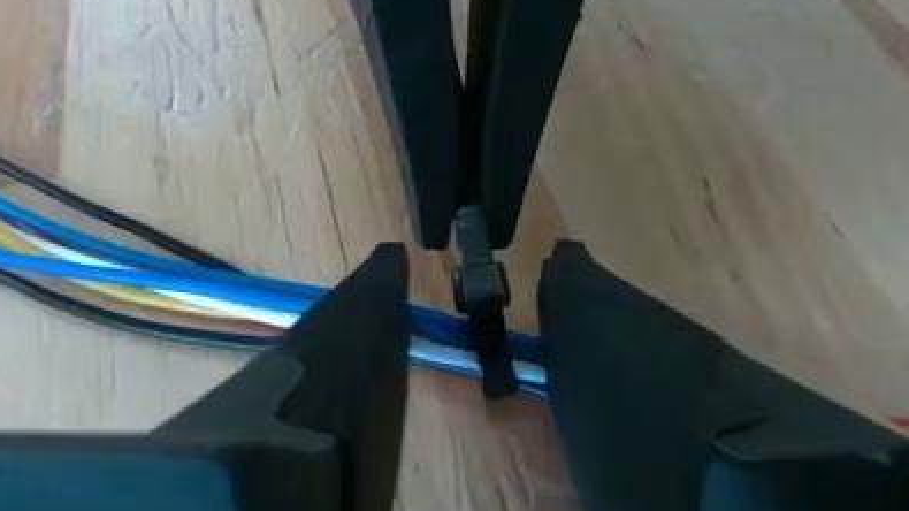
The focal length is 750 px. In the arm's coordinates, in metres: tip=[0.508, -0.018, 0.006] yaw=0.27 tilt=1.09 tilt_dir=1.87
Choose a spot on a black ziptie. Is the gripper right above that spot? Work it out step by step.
Black ziptie: pixel (479, 298)
Spot straight below the gripper: (467, 277)
Gap right in the picture ≈ 0.002 m
Gap up in the picture ≈ -0.006 m
Picture right, in the arm's axes = (cos(yaw), sin(yaw)) = (cos(0.27), sin(0.27)) = (0.964, 0.267)
Picture up, in the arm's axes = (-sin(yaw), cos(yaw)) = (-0.267, 0.964)
Move = gap right × picture right + gap up × picture up = 0.002 × (0.964, 0.267) + (-0.006) × (-0.267, 0.964) = (0.004, -0.005) m
Target = tip + move = (0.508, -0.018) + (0.004, -0.005) = (0.512, -0.023) m
Distance to move = √(0.004² + (-0.005)²) = 0.006 m
Lined up (within 0.02 m)? 0.006 < 0.02, so yes
